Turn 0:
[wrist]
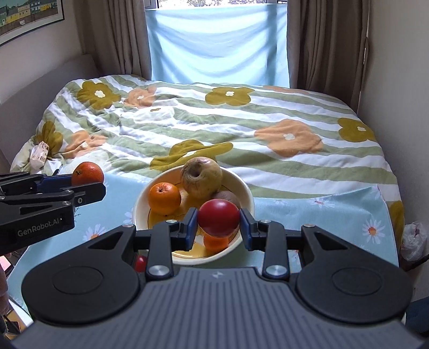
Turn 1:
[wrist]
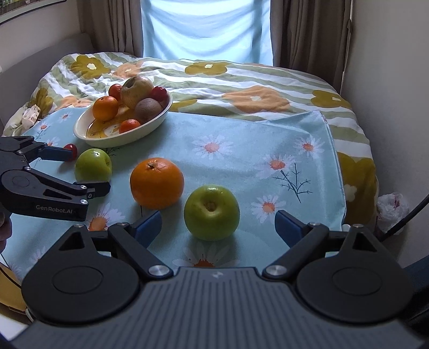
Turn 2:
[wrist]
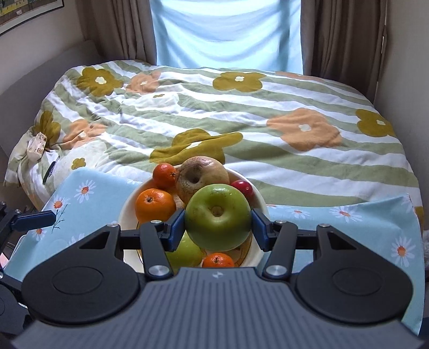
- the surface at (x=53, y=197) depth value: 304 millimeters
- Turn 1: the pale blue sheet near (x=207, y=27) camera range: 1305 millimeters
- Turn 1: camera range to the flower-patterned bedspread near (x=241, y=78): 961 millimeters
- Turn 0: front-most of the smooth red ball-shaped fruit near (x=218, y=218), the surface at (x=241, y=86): the smooth red ball-shaped fruit near (x=218, y=218)
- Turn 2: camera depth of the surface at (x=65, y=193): 321 millimeters
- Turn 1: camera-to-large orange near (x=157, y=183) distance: 190 millimeters
